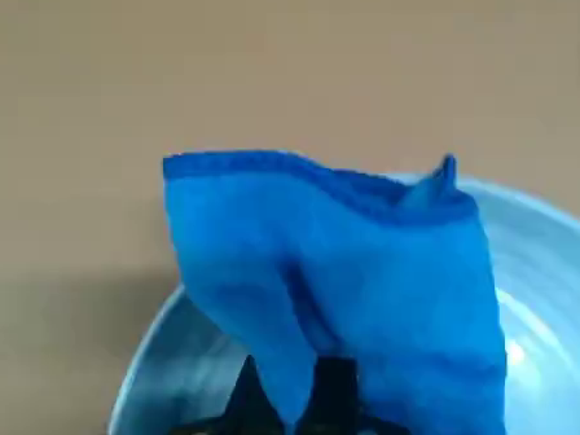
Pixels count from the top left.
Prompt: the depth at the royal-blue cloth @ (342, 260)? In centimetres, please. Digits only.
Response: 13

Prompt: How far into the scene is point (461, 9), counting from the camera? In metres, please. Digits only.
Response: 0.20

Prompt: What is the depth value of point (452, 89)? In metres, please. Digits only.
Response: 0.19

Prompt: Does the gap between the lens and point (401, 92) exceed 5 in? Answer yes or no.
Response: Yes

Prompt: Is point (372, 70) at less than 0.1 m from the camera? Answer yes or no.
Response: No

